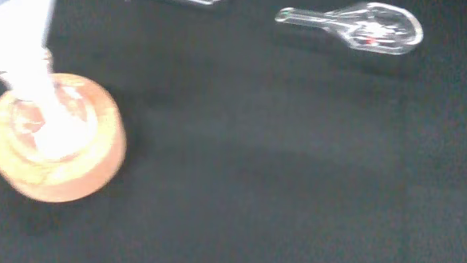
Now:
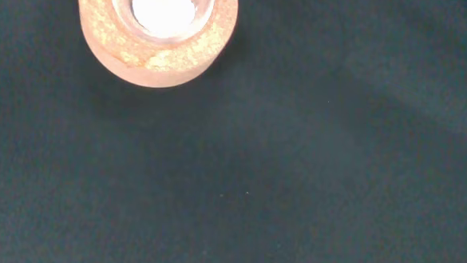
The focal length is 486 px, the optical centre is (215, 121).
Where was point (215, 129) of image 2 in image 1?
[129, 220]
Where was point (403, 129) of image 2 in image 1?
[301, 174]
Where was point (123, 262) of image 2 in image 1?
out of view
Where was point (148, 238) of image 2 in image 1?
out of view
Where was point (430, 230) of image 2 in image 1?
[353, 257]
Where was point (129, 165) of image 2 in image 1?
out of view
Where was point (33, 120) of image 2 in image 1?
out of view
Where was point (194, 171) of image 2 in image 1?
[115, 262]
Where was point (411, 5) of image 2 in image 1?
[279, 73]
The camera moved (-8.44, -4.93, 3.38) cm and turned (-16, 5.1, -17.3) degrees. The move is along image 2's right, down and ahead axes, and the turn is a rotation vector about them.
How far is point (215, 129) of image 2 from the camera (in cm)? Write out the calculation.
Same point in image 1: (129, 220)
Lens distortion: small
With the camera's turn undone = (129, 220) rotated by (16, -5.1, 17.3) degrees = (79, 49)
Parallax in x = 79 − 215 = -136 px
Pixels from centre = 79 − 215 = -136 px
Depth = (focal length × move right − pixels from centre × move ahead) / parallax = (486 × (-8.44) − (-136) × 3.38) / (-136) = (-4101.84 − (-459.68)) / (-136) = -3642.16 / (-136) = 26.8 cm
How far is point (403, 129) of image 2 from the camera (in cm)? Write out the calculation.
Same point in image 1: (301, 174)
Lens distortion: small
With the camera's turn undone = (301, 174) rotated by (16, -5.1, 17.3) degrees = (258, 56)
Parallax in x = 258 − 403 = -145 px
Pixels from centre = 258 − 215 = 43 px
Depth = (focal length × move right − pixels from centre × move ahead) / parallax = (486 × (-8.44) − 43 × 3.38) / (-145) = (-4101.84 − 145.34) / (-145) = -4247.18 / (-145) = 29.3 cm
